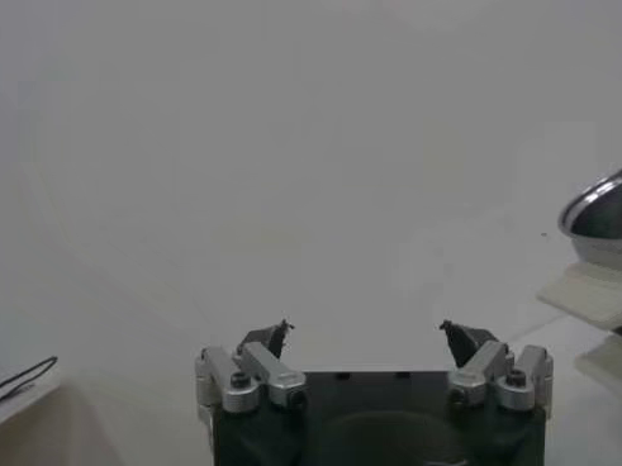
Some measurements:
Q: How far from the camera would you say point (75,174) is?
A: approximately 617 mm
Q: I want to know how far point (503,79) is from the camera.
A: approximately 575 mm
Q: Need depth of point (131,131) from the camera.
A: approximately 607 mm
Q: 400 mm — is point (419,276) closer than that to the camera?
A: no
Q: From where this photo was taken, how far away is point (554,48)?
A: approximately 566 mm
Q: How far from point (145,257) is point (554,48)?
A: approximately 662 mm
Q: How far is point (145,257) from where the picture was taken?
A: approximately 625 mm
